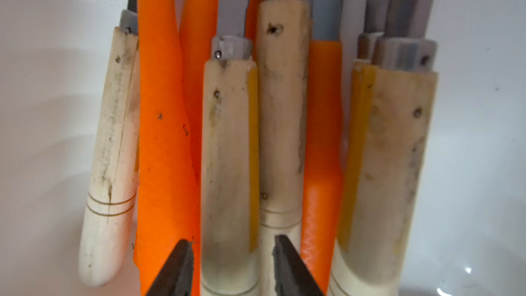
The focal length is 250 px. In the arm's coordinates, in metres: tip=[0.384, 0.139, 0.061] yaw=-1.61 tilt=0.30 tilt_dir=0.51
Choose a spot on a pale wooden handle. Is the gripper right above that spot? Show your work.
Pale wooden handle: pixel (112, 188)
Going straight down, the gripper lands at: (236, 255)
Offset right in the picture ≈ -0.066 m
Offset up in the picture ≈ 0.008 m
Picture right, in the arm's axes = (cos(yaw), sin(yaw)) = (cos(-1.61), sin(-1.61)) = (-0.039, -0.999)
Picture up, in the arm's axes = (-sin(yaw), cos(yaw)) = (0.999, -0.039)
Move = offset right × picture right + offset up × picture up = -0.066 × (-0.039, -0.999) + 0.008 × (0.999, -0.039) = (0.011, 0.066) m
Target = tip + move = (0.384, 0.139) + (0.011, 0.066) = (0.395, 0.205) m
Length of the move = √(0.011² + 0.066²) = 0.067 m
Lined up (within 0.02 m)? 0.067 ≥ 0.02, so no
